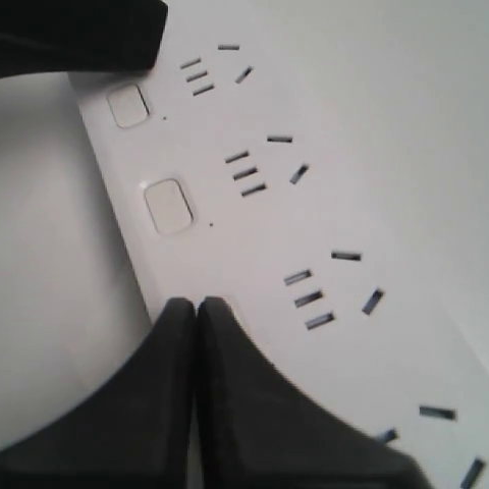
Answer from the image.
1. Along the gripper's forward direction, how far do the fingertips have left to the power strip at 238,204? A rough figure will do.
3 centimetres
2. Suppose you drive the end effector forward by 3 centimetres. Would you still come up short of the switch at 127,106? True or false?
true
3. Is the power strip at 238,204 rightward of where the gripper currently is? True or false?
true
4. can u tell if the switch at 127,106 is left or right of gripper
left
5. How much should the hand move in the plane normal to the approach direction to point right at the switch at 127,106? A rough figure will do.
left by 2 centimetres, then up by 5 centimetres
